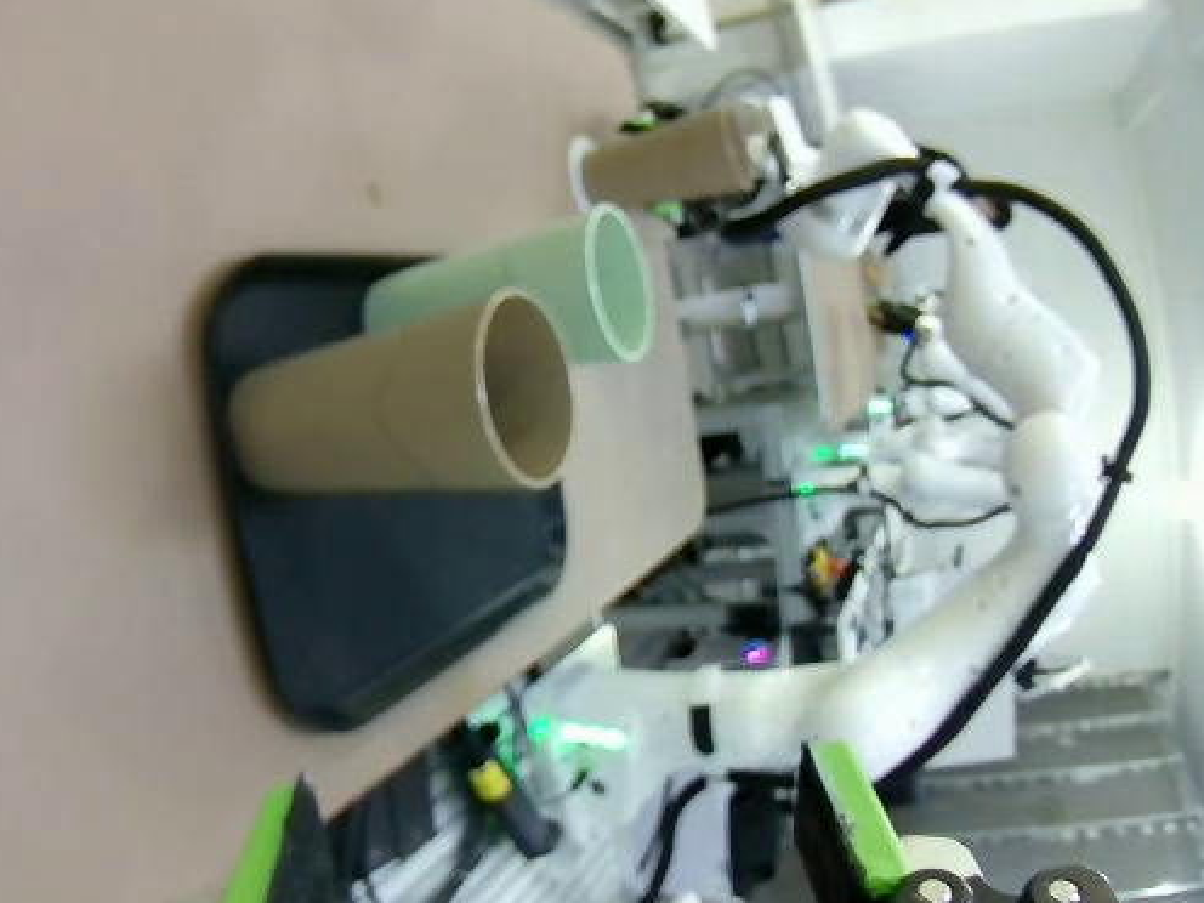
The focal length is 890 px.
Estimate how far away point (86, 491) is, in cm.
35.9
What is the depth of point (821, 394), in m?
2.069
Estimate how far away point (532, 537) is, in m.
0.685
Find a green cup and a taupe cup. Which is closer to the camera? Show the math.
Green cup: at (581, 265), depth: about 44.7 cm
Taupe cup: at (457, 399), depth: about 34.8 cm
Comparison: 34.8 < 44.7
Closer to the camera: taupe cup
